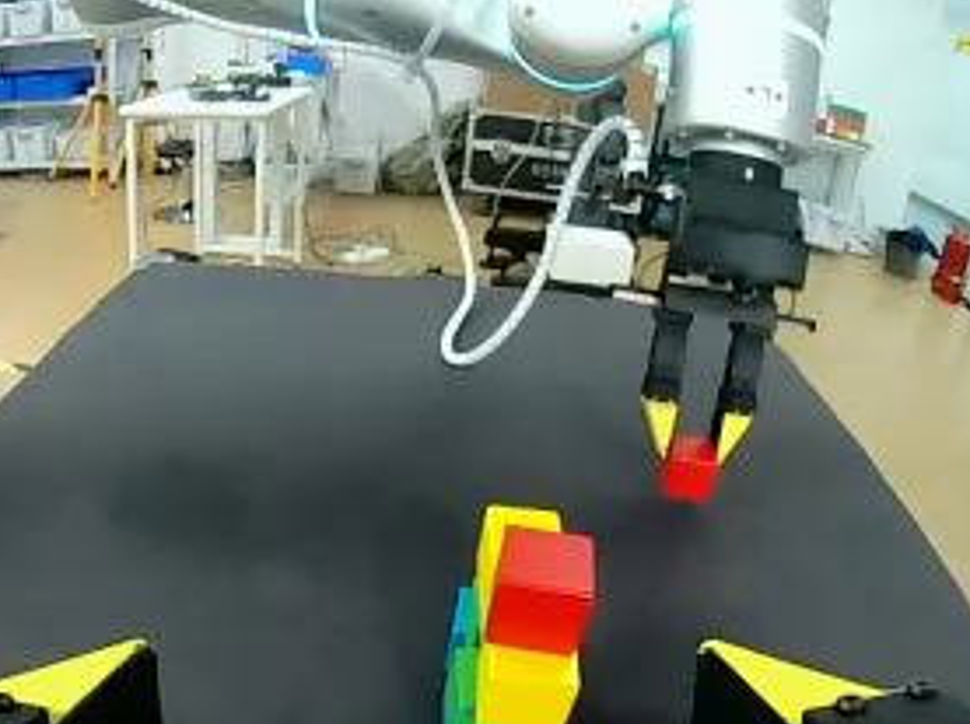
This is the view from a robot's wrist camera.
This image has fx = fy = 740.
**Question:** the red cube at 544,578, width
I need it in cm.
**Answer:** 3 cm

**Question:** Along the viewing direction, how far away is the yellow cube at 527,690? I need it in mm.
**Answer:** 226 mm

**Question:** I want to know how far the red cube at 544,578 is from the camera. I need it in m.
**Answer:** 0.22 m

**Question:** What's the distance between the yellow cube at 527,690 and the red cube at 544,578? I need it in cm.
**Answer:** 4 cm

